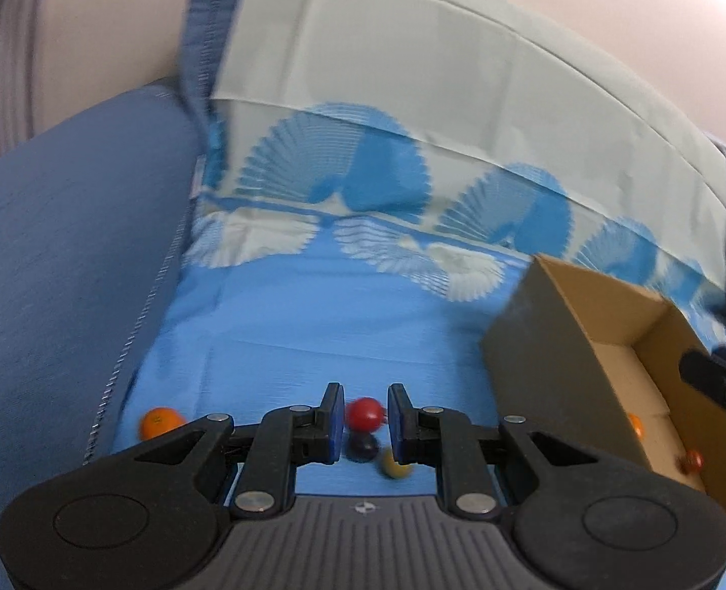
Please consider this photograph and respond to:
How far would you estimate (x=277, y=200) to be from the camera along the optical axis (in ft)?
1.69

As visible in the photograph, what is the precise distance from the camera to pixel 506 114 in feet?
1.63

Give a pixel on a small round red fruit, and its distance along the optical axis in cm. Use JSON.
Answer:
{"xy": [363, 415], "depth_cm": 29.9}

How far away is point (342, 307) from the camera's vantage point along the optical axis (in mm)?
420

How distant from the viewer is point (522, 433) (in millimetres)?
85

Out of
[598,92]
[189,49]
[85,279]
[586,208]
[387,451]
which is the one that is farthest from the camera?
[586,208]

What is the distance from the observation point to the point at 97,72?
1.661ft

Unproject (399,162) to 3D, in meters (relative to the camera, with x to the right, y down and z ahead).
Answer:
(0.052, -0.189, 0.513)

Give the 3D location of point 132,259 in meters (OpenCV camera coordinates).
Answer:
(-0.186, -0.030, 0.264)

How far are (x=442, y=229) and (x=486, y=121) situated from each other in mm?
185

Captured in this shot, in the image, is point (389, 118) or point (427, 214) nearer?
point (389, 118)

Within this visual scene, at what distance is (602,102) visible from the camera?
502mm

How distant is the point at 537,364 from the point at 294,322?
245 millimetres

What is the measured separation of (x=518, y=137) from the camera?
518 millimetres

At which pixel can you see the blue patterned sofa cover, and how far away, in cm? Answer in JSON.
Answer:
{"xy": [296, 327], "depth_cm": 37.8}

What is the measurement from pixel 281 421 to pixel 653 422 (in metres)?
0.50

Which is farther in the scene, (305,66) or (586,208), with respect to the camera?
(586,208)

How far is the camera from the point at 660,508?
0.04 m

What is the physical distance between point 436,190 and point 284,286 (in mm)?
273
